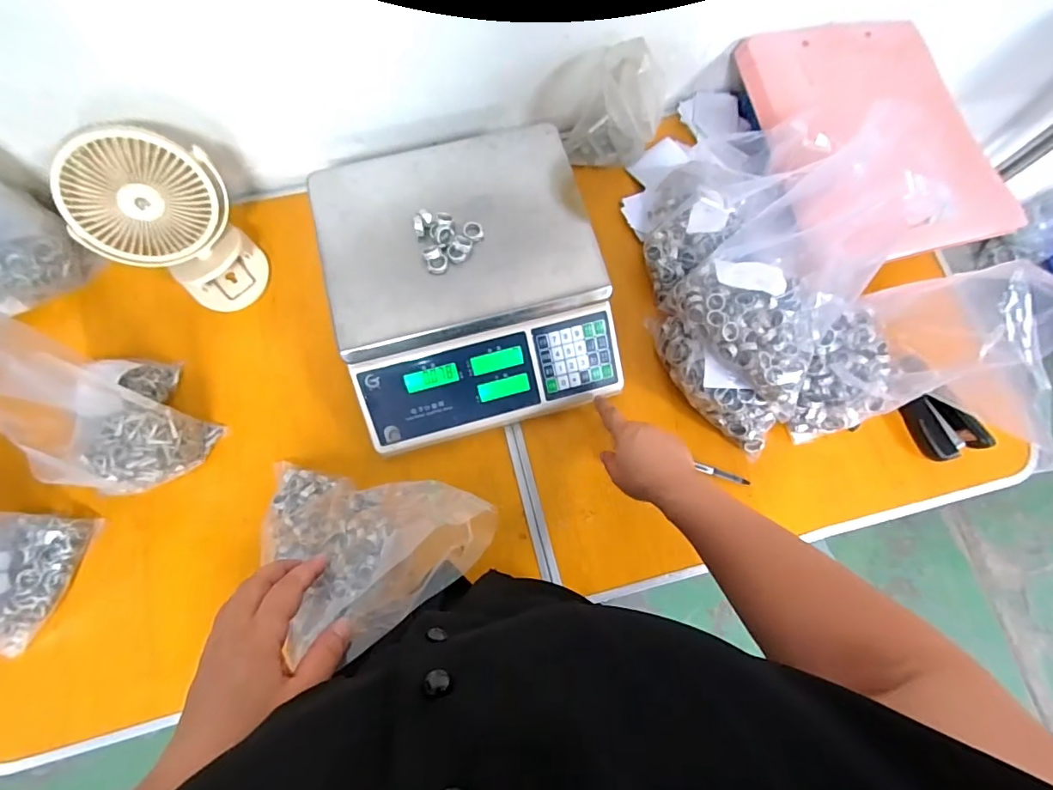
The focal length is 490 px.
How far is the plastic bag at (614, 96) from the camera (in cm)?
60.4
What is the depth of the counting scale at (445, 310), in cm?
54.7
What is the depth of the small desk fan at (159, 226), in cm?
53.8
